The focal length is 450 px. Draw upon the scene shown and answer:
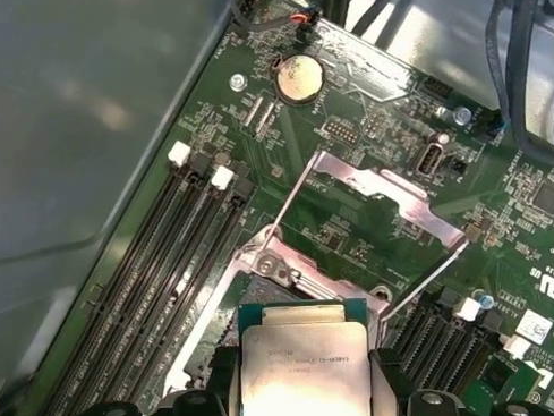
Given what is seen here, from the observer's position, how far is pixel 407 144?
19.9 centimetres

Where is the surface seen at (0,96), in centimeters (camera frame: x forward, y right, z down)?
(9.6, -6.0, -2.4)

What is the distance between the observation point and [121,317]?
0.667ft

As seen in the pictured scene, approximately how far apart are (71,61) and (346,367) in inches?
4.93

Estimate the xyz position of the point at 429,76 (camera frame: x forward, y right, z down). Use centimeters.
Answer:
(19.4, 6.7, -5.8)

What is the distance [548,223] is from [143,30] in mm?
184

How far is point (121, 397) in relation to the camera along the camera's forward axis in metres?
0.209

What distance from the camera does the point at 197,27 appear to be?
177mm

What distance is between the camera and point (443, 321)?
195mm

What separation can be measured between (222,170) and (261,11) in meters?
0.076

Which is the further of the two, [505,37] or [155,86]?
[505,37]

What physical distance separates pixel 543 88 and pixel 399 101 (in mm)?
73

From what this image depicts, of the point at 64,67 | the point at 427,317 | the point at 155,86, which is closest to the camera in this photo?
the point at 64,67

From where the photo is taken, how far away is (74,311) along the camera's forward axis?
20.5 centimetres

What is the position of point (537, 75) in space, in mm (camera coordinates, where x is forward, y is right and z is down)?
(209, 124, -63)

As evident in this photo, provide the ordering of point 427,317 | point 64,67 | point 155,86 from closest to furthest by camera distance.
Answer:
1. point 64,67
2. point 155,86
3. point 427,317

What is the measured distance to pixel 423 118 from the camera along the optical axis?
19.8 cm

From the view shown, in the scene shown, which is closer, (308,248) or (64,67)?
(64,67)

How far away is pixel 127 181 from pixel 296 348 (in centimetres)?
10.1

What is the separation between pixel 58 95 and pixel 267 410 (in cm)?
11.7

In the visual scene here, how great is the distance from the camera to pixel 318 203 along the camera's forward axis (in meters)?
0.201

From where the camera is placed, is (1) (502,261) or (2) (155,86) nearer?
(2) (155,86)

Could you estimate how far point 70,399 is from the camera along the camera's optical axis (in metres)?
0.206
